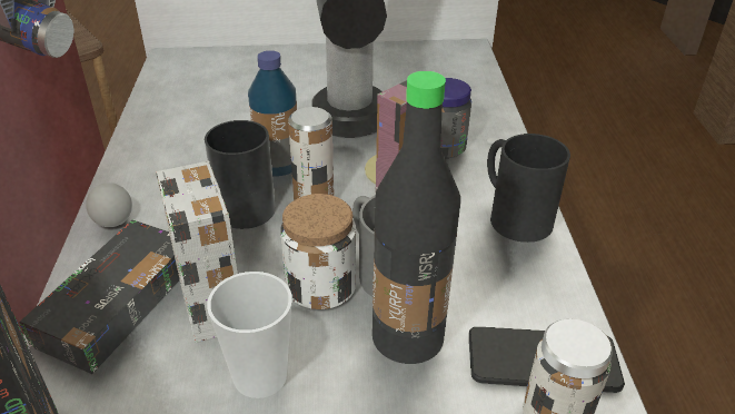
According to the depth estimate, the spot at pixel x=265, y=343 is sixty-one centimetres from the camera.
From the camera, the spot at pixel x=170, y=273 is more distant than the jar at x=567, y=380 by nineteen centimetres.
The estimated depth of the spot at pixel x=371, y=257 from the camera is seventy-five centimetres.
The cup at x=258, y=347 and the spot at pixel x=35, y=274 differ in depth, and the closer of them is the cup at x=258, y=347.
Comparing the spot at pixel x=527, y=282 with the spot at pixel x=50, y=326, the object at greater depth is the spot at pixel x=527, y=282.
